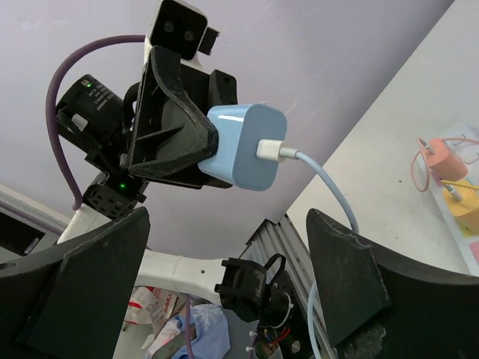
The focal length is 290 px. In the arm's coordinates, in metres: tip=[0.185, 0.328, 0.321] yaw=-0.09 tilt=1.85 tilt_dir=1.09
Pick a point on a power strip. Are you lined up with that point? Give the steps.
Power strip: at (466, 239)
Going straight down, the gripper lands: below the picture
Error right in the picture ≈ 0.068 m
Error up in the picture ≈ 0.134 m
Picture right, in the arm's axes = (cos(yaw), sin(yaw)) = (cos(-0.09), sin(-0.09)) = (0.996, -0.090)
Picture up, in the arm's axes = (-sin(yaw), cos(yaw)) = (0.090, 0.996)
Move = error right × picture right + error up × picture up = 0.068 × (0.996, -0.090) + 0.134 × (0.090, 0.996) = (0.080, 0.127) m
Goal = tip + move = (0.185, 0.328) + (0.080, 0.127) = (0.265, 0.455) m
Length of the move = √(0.080² + 0.127²) = 0.150 m
Lined up (within 0.02 m)? 0.150 ≥ 0.02, so no
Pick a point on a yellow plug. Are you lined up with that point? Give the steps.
Yellow plug: at (461, 200)
Going straight down, the gripper lands: below the picture
Error right in the picture ≈ 0.094 m
Error up in the picture ≈ 0.136 m
Picture right, in the arm's axes = (cos(yaw), sin(yaw)) = (cos(-0.09), sin(-0.09)) = (0.996, -0.090)
Picture up, in the arm's axes = (-sin(yaw), cos(yaw)) = (0.090, 0.996)
Move = error right × picture right + error up × picture up = 0.094 × (0.996, -0.090) + 0.136 × (0.090, 0.996) = (0.106, 0.127) m
Goal = tip + move = (0.185, 0.328) + (0.106, 0.127) = (0.291, 0.455) m
Length of the move = √(0.106² + 0.127²) = 0.165 m
Lined up (within 0.02 m)? 0.165 ≥ 0.02, so no
